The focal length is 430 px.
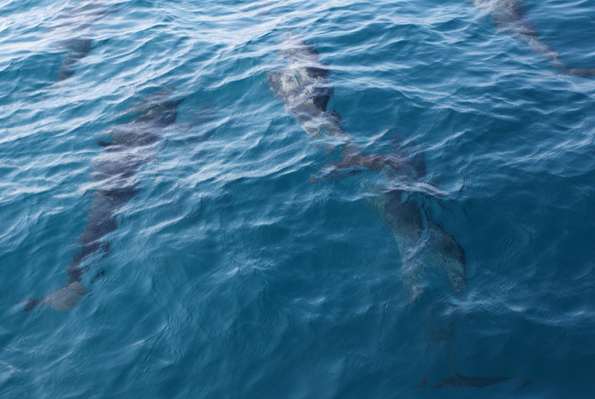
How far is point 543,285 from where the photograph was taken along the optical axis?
4926 millimetres

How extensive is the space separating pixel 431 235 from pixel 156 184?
14.1 ft

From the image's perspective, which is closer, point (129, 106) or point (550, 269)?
point (550, 269)

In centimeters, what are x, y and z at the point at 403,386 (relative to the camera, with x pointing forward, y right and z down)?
(423, 105, 185)

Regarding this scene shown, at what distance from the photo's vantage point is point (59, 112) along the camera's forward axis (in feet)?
29.1

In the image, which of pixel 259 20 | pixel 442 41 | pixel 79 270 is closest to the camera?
pixel 79 270

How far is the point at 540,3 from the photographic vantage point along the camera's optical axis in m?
11.4

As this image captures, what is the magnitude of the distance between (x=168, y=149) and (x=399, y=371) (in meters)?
5.33

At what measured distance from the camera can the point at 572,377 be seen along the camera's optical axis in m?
4.11

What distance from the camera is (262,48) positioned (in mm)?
10562

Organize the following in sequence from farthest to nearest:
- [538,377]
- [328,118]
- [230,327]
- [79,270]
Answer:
[328,118] → [79,270] → [230,327] → [538,377]

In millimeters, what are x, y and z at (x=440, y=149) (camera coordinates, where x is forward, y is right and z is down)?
(6898, 2303, -808)

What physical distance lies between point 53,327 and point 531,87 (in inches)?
339

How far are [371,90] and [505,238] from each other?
4.11 m

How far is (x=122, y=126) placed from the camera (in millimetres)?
8289

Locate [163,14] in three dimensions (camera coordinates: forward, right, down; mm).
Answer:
(12930, -4025, -5573)

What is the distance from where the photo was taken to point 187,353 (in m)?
4.71

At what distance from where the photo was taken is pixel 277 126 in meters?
7.88

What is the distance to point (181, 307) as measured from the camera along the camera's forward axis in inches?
204

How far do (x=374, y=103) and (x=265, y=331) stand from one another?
16.5 ft

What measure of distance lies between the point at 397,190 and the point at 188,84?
540 centimetres

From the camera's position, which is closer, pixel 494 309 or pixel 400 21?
pixel 494 309

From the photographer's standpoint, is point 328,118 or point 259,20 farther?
point 259,20
